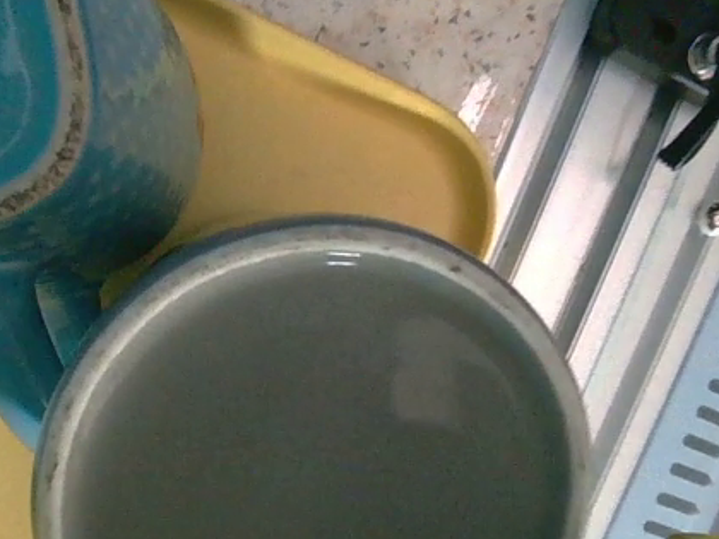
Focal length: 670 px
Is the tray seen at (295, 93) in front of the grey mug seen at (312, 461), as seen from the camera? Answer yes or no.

No.

